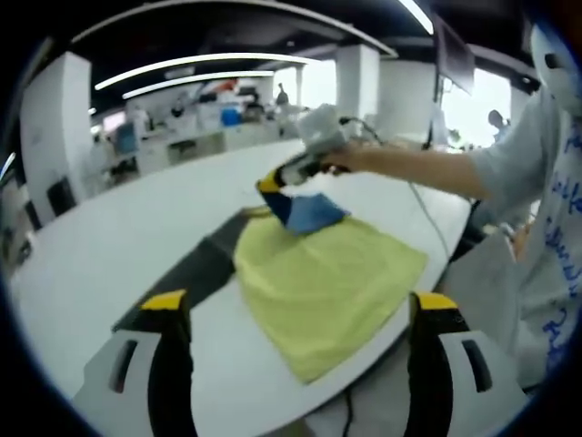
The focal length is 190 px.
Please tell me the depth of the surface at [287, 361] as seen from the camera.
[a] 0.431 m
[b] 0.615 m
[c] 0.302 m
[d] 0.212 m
[d]

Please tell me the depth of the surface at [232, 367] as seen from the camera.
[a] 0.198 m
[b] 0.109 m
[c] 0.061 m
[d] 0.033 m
[a]

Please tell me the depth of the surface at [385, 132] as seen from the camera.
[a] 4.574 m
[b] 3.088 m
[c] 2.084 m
[a]

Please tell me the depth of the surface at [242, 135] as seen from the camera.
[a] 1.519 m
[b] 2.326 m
[b]

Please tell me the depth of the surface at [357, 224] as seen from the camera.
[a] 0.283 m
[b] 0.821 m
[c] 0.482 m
[c]

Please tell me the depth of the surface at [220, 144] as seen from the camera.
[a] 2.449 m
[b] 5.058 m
[a]

